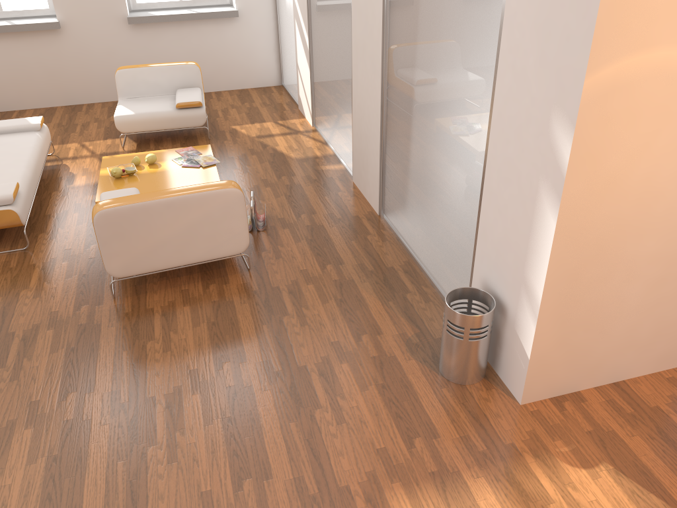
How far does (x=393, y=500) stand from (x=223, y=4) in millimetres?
6954

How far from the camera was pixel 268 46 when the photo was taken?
7745 mm

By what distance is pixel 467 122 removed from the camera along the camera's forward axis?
119 inches

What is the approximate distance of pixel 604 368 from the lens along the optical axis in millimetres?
2968

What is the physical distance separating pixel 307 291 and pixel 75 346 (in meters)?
1.41

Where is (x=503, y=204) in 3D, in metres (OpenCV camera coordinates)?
(0.78, -0.24, 2.78)

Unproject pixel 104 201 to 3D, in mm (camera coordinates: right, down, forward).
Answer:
(-1400, -314, 3502)

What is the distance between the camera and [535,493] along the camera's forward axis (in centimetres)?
249

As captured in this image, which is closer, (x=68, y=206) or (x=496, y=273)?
(x=496, y=273)

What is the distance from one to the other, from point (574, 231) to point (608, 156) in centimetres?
33

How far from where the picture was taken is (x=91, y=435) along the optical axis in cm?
281

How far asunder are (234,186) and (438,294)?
4.79ft

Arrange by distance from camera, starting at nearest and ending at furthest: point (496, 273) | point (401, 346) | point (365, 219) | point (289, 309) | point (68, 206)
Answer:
1. point (496, 273)
2. point (401, 346)
3. point (289, 309)
4. point (365, 219)
5. point (68, 206)

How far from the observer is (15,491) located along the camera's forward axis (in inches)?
100

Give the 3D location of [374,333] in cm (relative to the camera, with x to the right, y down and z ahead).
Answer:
(21, 46, 343)

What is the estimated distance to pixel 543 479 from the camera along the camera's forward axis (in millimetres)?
2549

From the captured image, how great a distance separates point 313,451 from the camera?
2.70 m

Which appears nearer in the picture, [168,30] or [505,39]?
[505,39]

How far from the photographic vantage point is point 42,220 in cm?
473

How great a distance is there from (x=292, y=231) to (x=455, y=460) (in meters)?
2.33

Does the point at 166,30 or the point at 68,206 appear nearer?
the point at 68,206

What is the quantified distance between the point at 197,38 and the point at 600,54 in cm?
637

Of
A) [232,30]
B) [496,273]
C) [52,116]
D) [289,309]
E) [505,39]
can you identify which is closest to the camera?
[505,39]
